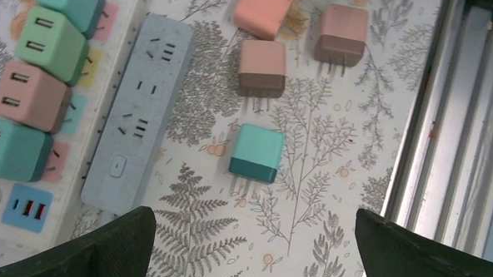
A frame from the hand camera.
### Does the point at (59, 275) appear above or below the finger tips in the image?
below

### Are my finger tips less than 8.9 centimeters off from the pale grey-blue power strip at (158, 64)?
nope

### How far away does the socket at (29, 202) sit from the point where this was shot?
26.4 centimeters

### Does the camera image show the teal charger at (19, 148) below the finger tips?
nope

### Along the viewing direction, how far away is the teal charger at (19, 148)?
22.8 centimeters

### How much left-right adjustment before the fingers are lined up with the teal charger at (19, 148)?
left by 16.6 centimeters

